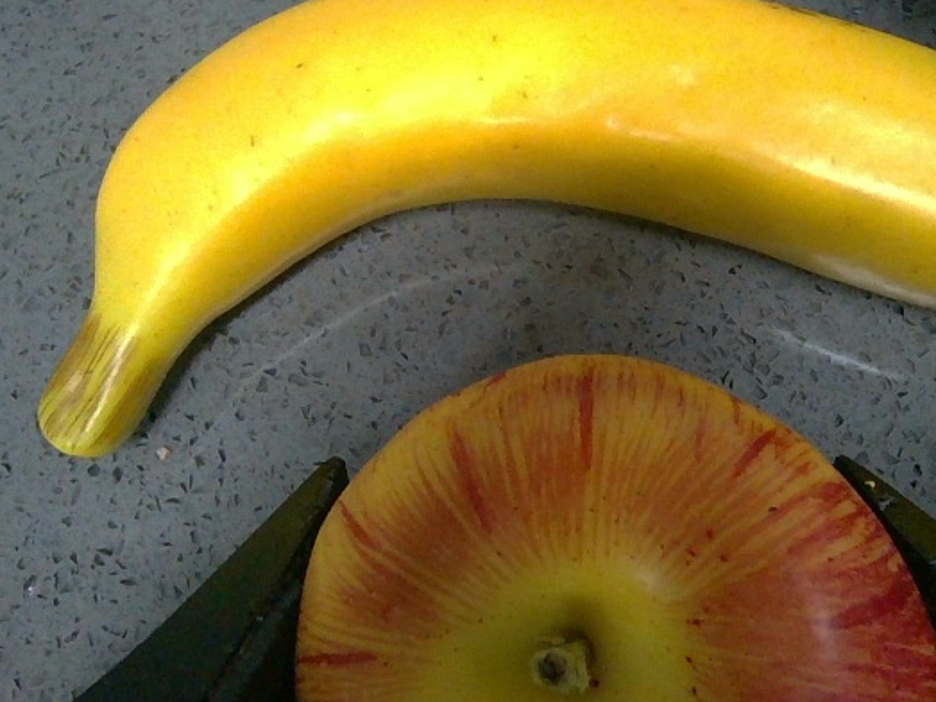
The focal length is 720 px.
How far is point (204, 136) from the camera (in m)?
0.122
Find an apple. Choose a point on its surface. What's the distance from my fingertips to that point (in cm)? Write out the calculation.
Where the fingertips would meet: at (574, 472), depth ≈ 10.2 cm
Apple: at (593, 548), depth ≈ 6.6 cm
Ahead = object depth − fingertip depth = 6.6 − 10.2 = -3.6 cm
Right of the fingertips ≈ -0.1 cm
Down from the fingertips ≈ 0.0 cm
Straight-line distance = √(ahead² + right² + down²) = √((-3.6)² + (-0.1)² + 0.0²) = 3.6 cm
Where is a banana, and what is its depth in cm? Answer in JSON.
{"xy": [840, 149], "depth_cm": 10.9}
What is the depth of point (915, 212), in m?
0.108
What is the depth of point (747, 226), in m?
0.120
